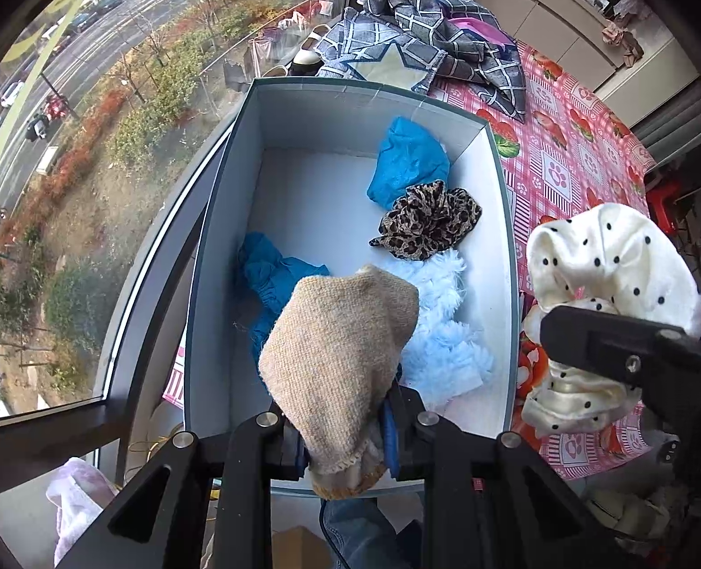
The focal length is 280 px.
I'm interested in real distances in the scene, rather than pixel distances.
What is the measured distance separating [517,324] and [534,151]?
33.4cm

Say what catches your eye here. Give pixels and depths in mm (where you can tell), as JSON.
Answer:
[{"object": "open white-lined box", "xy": [502, 204], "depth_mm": 185}, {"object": "beige knitted sock", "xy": [339, 349], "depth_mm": 79}, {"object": "leopard-print scrunchie", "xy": [430, 222]}]

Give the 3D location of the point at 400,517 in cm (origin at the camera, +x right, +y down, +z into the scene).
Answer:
(17.0, 76.2, 66.9)

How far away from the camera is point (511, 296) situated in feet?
0.554

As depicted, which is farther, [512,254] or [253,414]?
[253,414]

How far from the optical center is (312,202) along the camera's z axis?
0.837 feet

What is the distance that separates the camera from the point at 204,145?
0.653 metres

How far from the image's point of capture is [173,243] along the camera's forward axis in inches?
23.20

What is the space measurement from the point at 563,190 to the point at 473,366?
1.143 ft

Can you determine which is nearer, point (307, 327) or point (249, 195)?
point (307, 327)

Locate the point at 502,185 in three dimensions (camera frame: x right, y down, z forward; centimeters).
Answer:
(12.0, -7.9, 18.8)

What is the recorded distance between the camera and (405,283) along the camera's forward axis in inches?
4.22

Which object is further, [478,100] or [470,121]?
[478,100]

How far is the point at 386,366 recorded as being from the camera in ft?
0.291

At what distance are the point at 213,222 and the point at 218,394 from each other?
4.79 inches

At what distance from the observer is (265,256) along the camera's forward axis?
0.680 ft

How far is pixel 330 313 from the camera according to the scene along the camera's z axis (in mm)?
82

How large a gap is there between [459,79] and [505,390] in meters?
0.427
